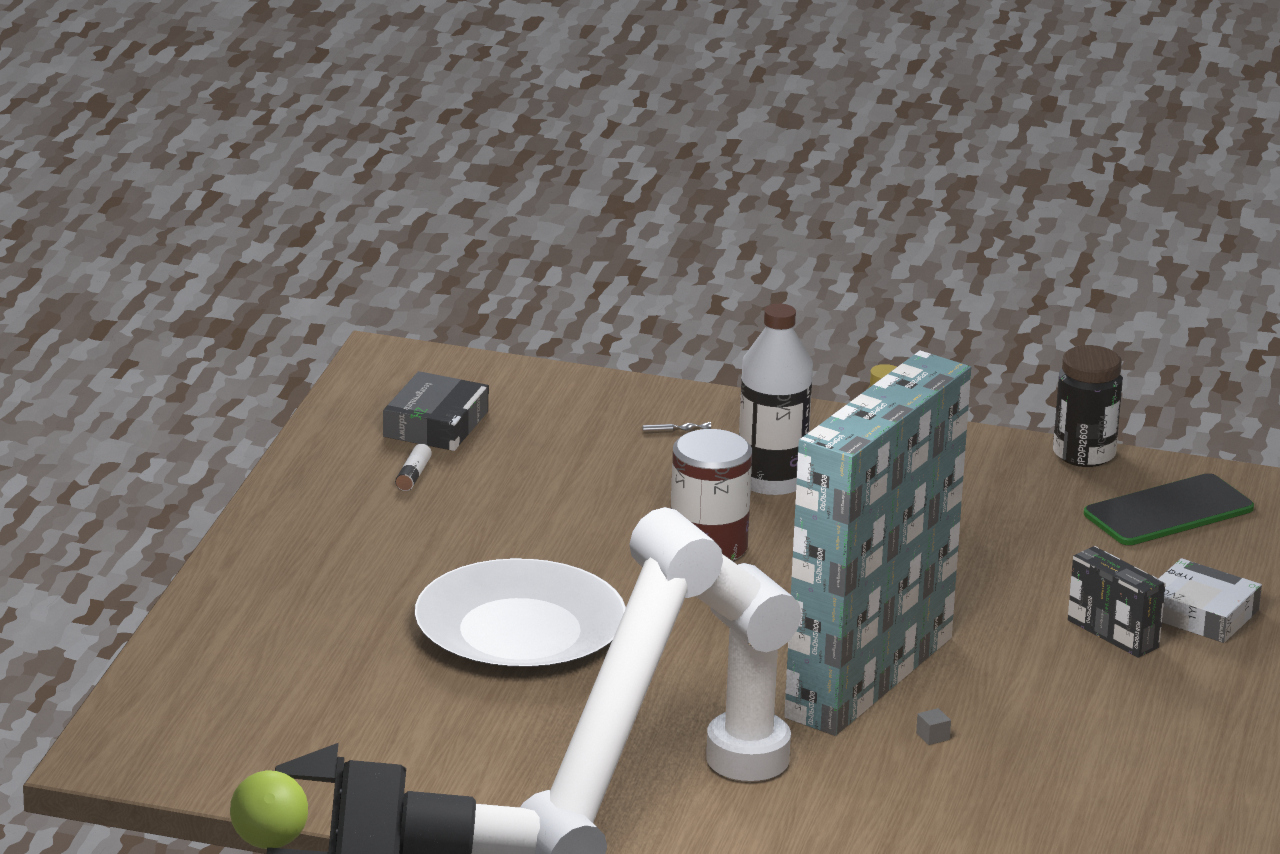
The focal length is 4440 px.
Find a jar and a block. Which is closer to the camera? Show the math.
Jar: pixel (1088, 406), depth ≈ 430.8 cm
Block: pixel (933, 726), depth ≈ 387.7 cm
Depths: 387.7 < 430.8
Closer: block
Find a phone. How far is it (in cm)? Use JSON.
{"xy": [1168, 509], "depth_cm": 425.8}
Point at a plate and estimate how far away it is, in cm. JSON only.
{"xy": [520, 612], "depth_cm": 405.9}
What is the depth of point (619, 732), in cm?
362.5
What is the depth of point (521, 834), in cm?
358.1
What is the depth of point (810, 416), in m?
4.423
